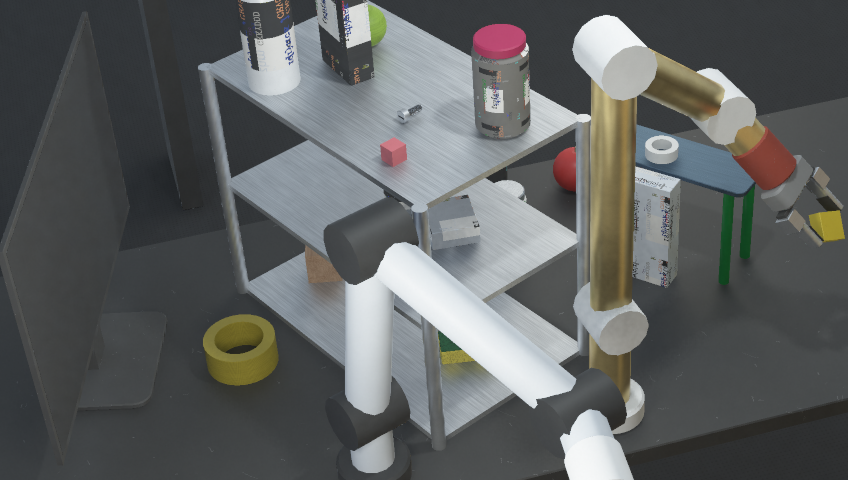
How far back from the lens is the point at (818, 174) (m)? Leave out the unit.
2.30

What distance is there between the box at (453, 223) and the block at (393, 152) (m)? Leave out the unit.
0.24

I'd like to know the distance between the point at (82, 399) and the point at (818, 174). Report lengths in m. Leave out the unit.
1.14

